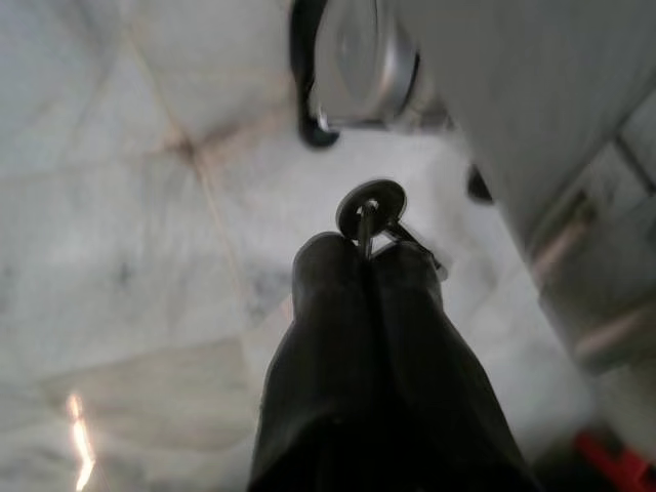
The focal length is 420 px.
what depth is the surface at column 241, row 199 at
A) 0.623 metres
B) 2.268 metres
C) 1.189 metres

A

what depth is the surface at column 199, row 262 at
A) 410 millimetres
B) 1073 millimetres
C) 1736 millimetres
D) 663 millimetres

D

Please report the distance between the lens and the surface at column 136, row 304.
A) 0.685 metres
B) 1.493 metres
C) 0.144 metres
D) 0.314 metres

A

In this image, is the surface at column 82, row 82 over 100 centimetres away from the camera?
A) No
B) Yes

A

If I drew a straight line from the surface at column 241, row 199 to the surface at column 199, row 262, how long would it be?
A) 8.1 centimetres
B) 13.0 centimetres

B

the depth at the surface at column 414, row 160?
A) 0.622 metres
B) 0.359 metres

A

